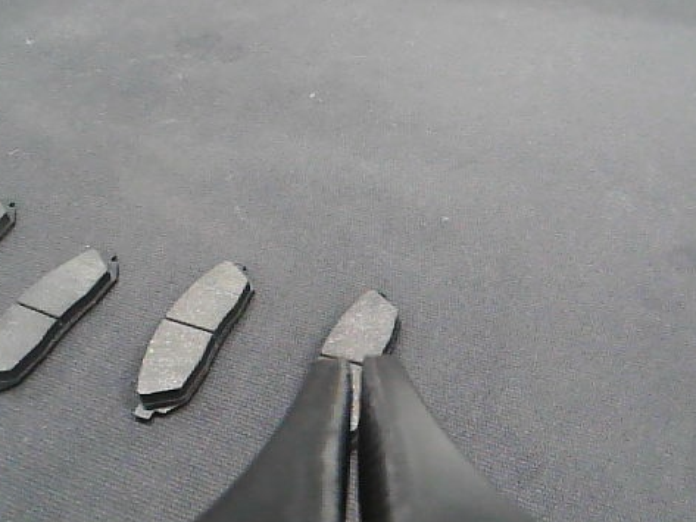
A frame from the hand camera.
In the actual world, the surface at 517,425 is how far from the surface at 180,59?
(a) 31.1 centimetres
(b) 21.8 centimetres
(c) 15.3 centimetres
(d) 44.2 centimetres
d
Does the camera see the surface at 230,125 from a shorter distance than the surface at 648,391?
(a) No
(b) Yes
a
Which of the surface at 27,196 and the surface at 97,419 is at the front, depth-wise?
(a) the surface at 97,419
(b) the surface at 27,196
a
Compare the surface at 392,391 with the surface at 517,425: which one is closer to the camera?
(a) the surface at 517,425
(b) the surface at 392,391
b
